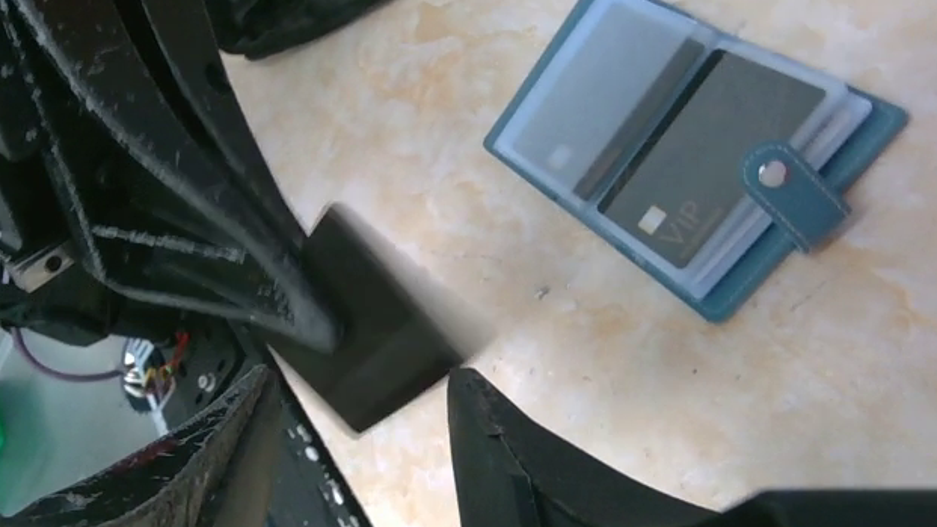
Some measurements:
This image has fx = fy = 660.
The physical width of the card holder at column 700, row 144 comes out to 3.9 inches.
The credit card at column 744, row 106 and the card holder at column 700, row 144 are 0.8 inches apart.
